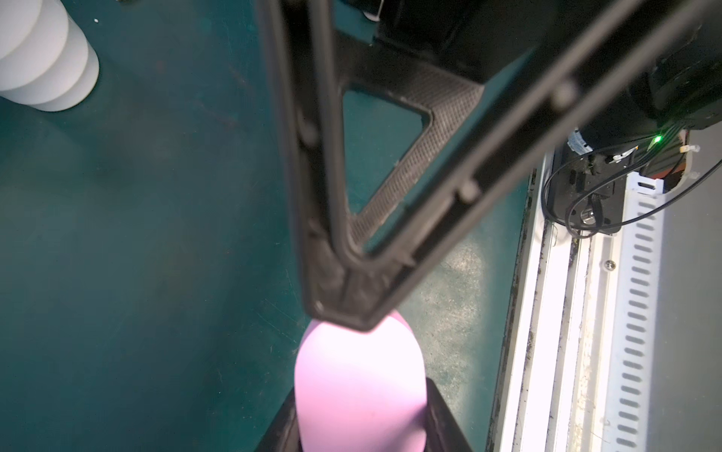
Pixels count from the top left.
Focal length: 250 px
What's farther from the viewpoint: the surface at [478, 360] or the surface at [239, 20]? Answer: The surface at [239, 20]
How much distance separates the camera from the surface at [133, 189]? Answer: About 268 mm
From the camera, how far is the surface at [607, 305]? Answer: About 254 mm
